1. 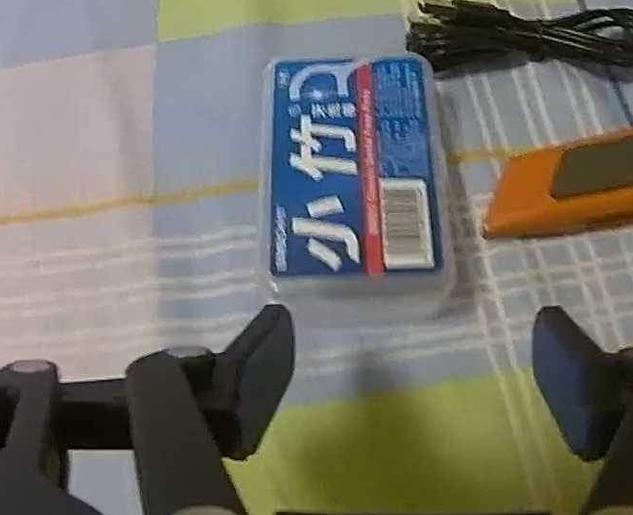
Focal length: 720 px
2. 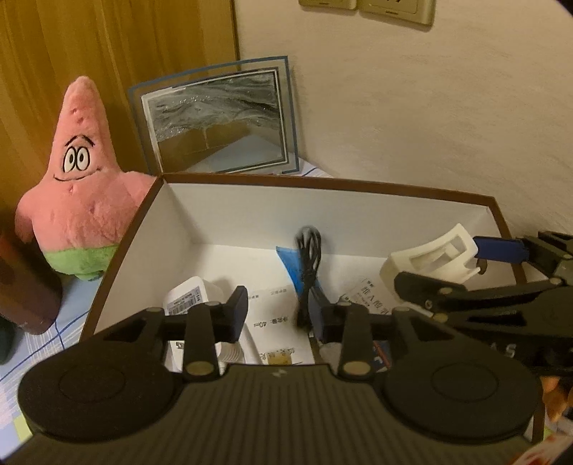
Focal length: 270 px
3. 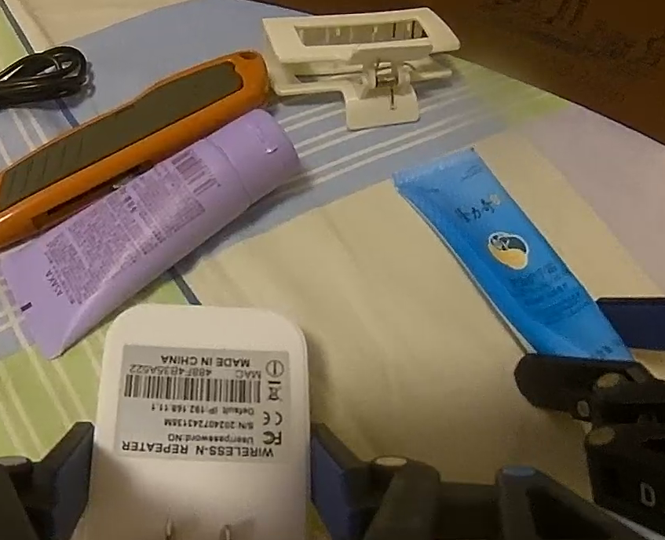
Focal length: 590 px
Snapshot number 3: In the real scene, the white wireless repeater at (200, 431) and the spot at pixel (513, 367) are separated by 117 mm, point to point.
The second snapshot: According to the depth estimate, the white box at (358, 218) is 254 mm from the camera.
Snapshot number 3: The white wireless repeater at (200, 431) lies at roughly 136 mm from the camera.
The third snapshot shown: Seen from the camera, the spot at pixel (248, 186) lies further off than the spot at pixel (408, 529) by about 116 mm.
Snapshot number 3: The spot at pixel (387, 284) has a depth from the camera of 209 mm.
